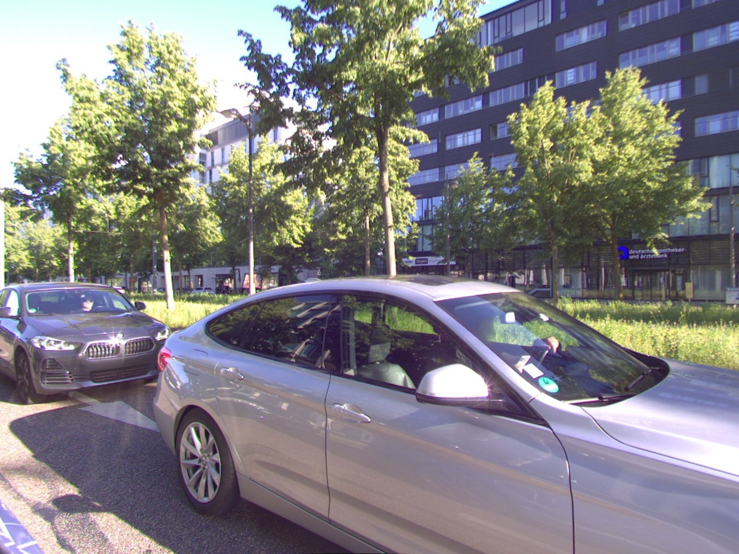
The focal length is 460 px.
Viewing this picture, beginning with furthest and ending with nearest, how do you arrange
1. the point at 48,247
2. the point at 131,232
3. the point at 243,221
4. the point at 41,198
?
1. the point at 48,247
2. the point at 131,232
3. the point at 243,221
4. the point at 41,198

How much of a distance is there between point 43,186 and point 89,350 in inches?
817

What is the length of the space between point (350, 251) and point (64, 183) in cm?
2349

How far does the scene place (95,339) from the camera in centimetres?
566

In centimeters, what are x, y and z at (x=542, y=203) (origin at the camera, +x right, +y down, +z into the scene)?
(691, -287, 1870)

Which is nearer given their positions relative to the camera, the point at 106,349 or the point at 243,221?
the point at 106,349

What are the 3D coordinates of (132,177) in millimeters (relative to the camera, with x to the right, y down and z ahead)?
(-8303, -3383, 15829)

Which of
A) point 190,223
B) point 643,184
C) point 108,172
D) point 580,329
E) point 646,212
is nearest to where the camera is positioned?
point 580,329

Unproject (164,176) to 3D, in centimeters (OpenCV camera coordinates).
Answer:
(-685, -326, 1514)

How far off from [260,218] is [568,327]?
94.8 ft

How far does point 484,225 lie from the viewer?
3374 centimetres

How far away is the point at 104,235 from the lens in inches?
1787

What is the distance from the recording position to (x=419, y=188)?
172 feet

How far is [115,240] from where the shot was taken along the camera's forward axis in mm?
45519

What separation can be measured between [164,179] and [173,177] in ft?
1.43

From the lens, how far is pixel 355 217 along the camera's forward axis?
1140 inches

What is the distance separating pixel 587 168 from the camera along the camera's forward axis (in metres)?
19.1

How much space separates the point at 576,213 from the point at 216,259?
1508 inches

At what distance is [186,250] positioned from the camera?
3711 centimetres

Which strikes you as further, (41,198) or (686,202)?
(686,202)

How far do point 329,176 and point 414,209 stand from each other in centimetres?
1719

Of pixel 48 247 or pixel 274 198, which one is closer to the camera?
pixel 274 198

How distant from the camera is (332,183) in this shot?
1221 cm
